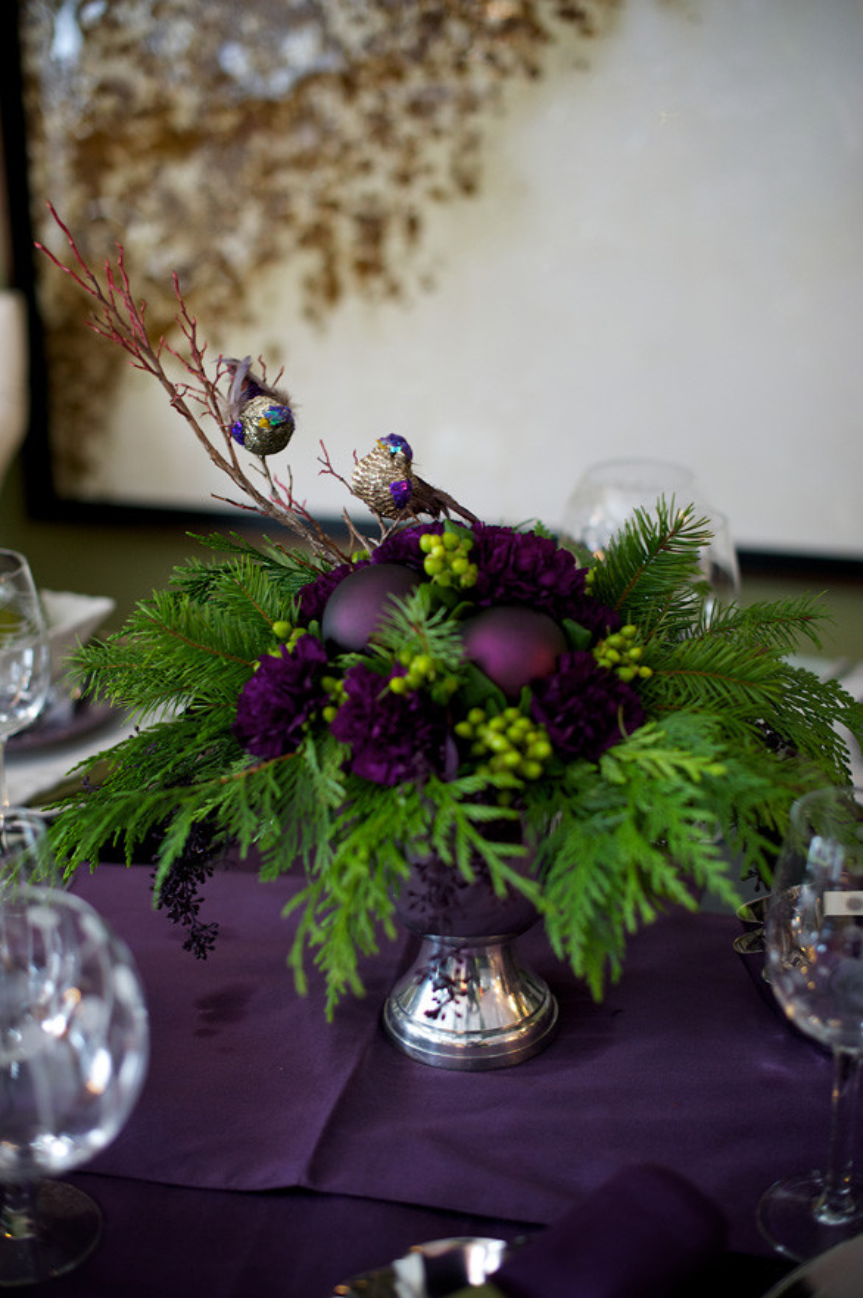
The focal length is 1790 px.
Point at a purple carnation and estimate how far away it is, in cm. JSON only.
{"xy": [535, 578], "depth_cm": 108.0}
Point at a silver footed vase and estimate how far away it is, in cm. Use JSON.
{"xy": [467, 974], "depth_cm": 113.1}
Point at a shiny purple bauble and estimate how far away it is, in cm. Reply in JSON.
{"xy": [513, 646], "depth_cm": 103.5}
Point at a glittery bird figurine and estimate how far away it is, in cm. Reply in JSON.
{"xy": [399, 485], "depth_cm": 115.7}
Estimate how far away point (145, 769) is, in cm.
112.8
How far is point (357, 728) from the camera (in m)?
1.005
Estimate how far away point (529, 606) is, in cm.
108.1
